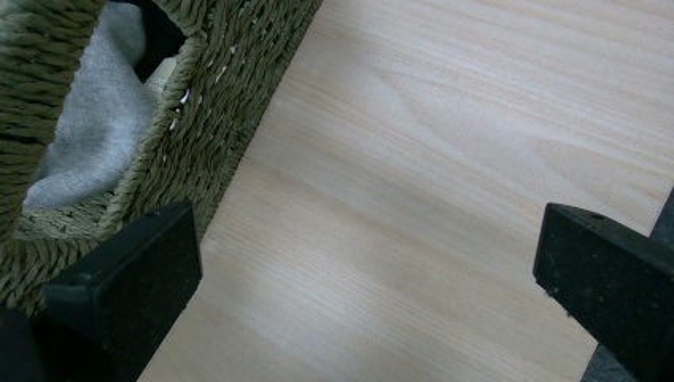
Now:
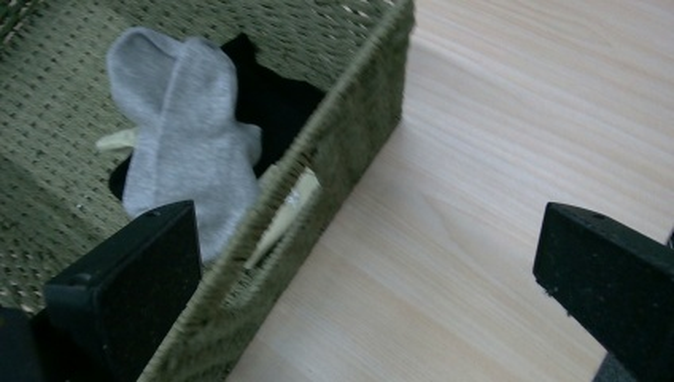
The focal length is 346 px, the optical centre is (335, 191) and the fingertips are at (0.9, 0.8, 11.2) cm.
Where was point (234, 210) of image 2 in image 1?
[114, 123]
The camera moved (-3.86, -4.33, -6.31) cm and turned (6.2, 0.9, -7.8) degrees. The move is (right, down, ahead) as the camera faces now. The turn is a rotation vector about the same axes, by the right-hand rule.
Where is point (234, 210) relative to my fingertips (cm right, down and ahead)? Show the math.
Same point in image 1: (114, 123)
Lens distortion: small
With the camera's turn undone = (114, 123) rotated by (-6.2, -0.9, 7.8) degrees = (119, 131)
Shift in x = 119 − 234 = -115 px
Pixels from centre = 119 − 335 = -216 px
Depth = (focal length × move right − pixels from centre × move ahead) ÷ shift = (346 × (-3.86) − (-216) × (-6.31)) ÷ (-115) = (-1335.56 − 1362.96) ÷ (-115) = -2698.52 ÷ (-115) = 23.5 cm
Right of the camera = (x − centre x) × depth ÷ focal length = (234 − 335) × 23.5 ÷ 346 = -6.9 cm
Down from the camera = (y − centre y) × depth ÷ focal length = (210 − 191) × 23.5 ÷ 346 = 1.3 cm
From the fingertips = (right, down, depth) − fingertips = (-6.9, 1.3, 23.5) − (0.9, 0.8, 11.2) = (-7.8, 0.5, 12.3) cm
Between the fingers? no
